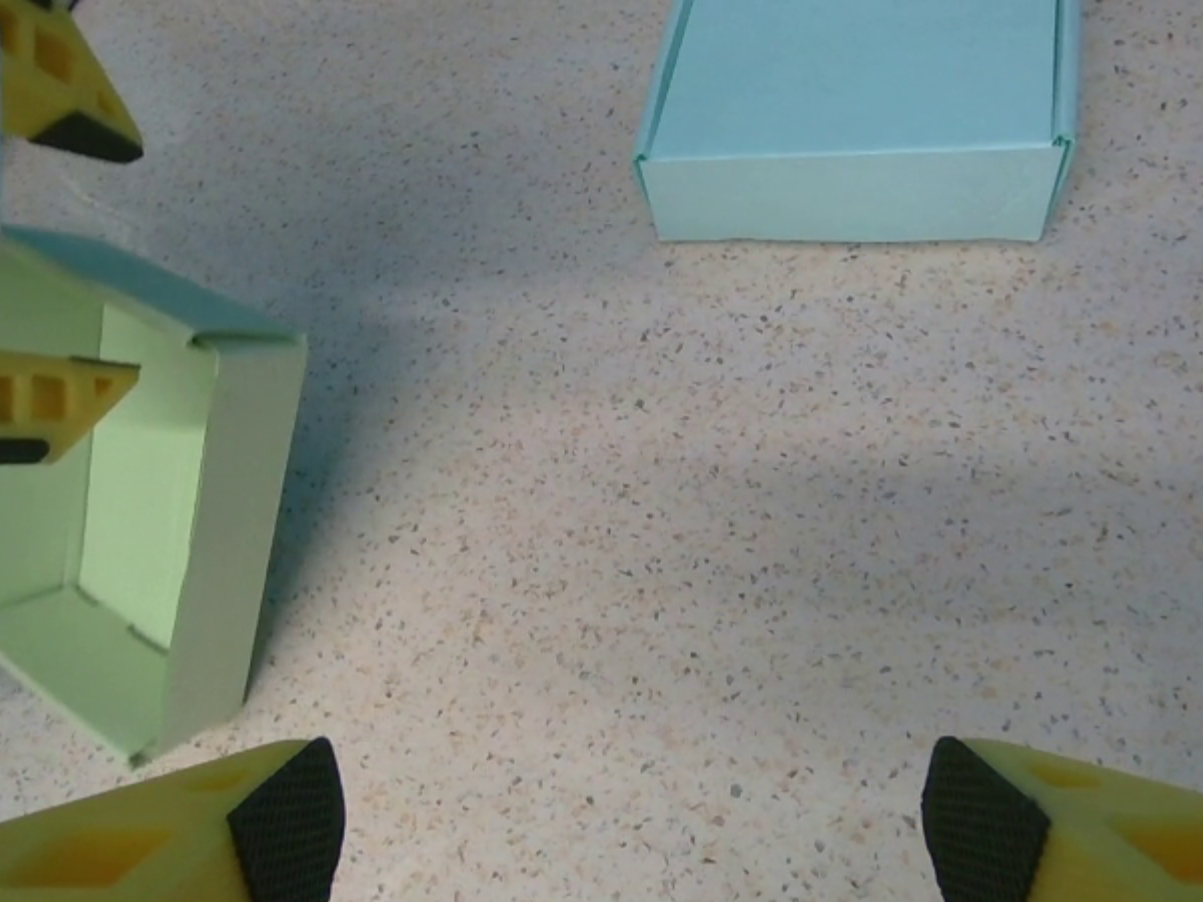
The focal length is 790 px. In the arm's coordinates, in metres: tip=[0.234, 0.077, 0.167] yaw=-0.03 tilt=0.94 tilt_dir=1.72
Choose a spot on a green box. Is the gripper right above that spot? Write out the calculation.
Green box: at (159, 521)
Spot straight below the gripper: (765, 835)
Offset right in the image ≈ -0.216 m
Offset up in the image ≈ 0.113 m
Image right, in the arm's axes = (cos(yaw), sin(yaw)) = (cos(-0.03), sin(-0.03)) = (1.000, -0.030)
Image up, in the arm's axes = (-sin(yaw), cos(yaw)) = (0.030, 1.000)
Move = offset right × image right + offset up × image up = -0.216 × (1.000, -0.030) + 0.113 × (0.030, 1.000) = (-0.213, 0.119) m
Goal = tip + move = (0.234, 0.077) + (-0.213, 0.119) = (0.021, 0.196) m
Length of the move = √((-0.213)² + 0.119²) = 0.244 m
Lined up (within 0.02 m)? 0.244 ≥ 0.02, so no
